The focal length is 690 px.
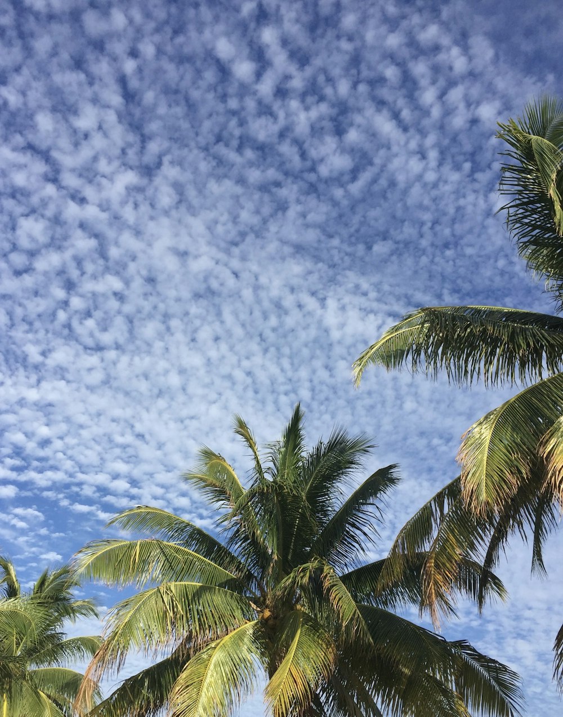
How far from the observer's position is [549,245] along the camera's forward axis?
366 inches

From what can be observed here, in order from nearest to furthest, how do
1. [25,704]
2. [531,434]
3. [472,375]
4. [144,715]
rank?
[531,434] → [472,375] → [144,715] → [25,704]

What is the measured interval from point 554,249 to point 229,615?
781 cm

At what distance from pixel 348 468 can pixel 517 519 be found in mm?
4940

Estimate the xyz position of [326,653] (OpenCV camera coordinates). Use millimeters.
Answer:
(703, 4576, 10656)

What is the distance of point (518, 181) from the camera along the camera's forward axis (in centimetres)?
905

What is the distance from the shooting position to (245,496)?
12078 millimetres

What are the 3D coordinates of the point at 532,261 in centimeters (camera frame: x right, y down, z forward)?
(363, -141, 991)

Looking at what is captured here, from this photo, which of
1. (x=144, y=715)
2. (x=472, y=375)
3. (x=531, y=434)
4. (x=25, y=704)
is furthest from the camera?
(x=25, y=704)

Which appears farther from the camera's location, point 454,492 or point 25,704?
point 25,704

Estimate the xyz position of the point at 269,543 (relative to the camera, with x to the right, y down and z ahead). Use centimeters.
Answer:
(-22, 345, 1281)

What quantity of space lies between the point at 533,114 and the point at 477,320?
2.75 metres

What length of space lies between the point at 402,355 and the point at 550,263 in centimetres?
244

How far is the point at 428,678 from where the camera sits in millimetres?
11070

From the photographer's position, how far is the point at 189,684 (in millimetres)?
9703

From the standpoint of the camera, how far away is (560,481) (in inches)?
294

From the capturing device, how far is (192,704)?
9344 mm

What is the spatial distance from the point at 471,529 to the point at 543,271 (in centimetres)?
381

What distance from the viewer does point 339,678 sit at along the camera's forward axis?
12062 mm

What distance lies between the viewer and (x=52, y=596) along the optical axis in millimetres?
18578

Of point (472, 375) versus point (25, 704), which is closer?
point (472, 375)

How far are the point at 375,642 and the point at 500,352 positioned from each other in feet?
17.5

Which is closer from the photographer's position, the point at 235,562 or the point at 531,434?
the point at 531,434
